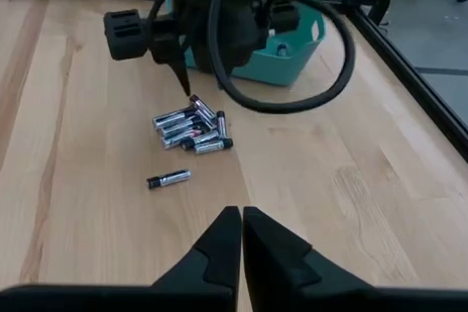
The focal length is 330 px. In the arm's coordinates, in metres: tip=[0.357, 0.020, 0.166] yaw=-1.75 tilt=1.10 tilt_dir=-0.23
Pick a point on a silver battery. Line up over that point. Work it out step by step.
Silver battery: at (169, 141)
Going straight down, the gripper lands: below the picture
Error right in the picture ≈ -0.040 m
Error up in the picture ≈ 0.189 m
Picture right, in the arm's axes = (cos(yaw), sin(yaw)) = (cos(-1.75), sin(-1.75)) = (-0.178, -0.984)
Picture up, in the arm's axes = (-sin(yaw), cos(yaw)) = (0.984, -0.178)
Move = error right × picture right + error up × picture up = -0.040 × (-0.178, -0.984) + 0.189 × (0.984, -0.178) = (0.193, 0.006) m
Goal = tip + move = (0.357, 0.020) + (0.193, 0.006) = (0.550, 0.026) m
Distance to move = √(0.193² + 0.006²) = 0.193 m
Lined up to begin with (within 0.02 m)? 0.193 ≥ 0.02, so no
